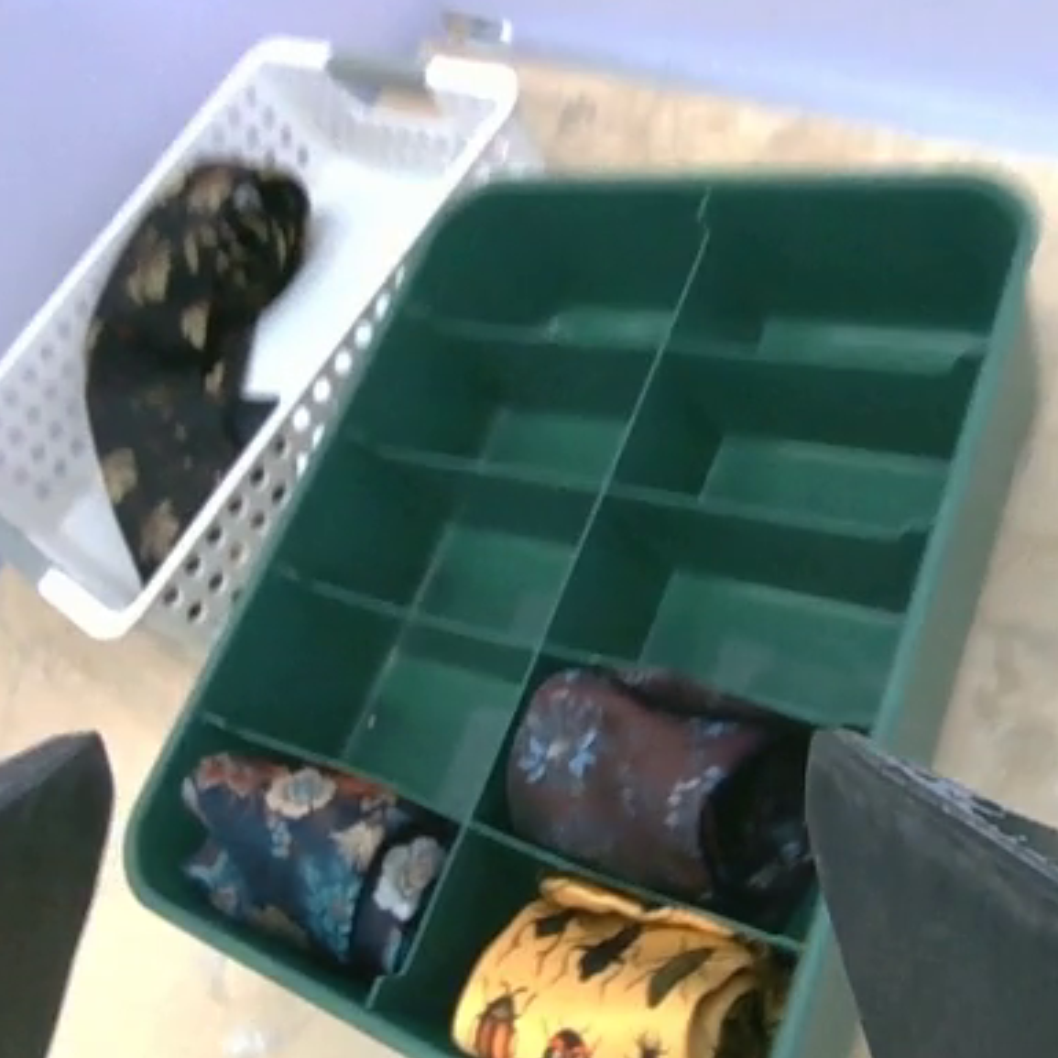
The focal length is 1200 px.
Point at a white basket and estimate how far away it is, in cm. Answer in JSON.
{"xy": [298, 111], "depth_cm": 66.2}
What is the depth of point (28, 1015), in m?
0.118
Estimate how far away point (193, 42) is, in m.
0.658
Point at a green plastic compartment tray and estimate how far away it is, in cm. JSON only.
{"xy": [663, 468], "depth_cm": 43.4}
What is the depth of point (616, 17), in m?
0.620
